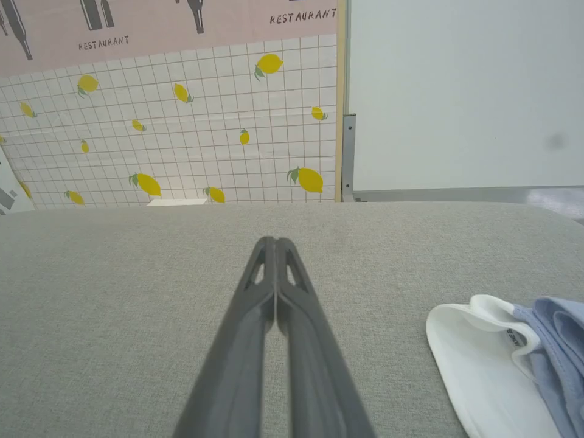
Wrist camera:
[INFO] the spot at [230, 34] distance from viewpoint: 0.824 m
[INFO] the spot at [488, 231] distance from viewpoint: 0.410 m
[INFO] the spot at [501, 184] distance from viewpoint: 1.165 m
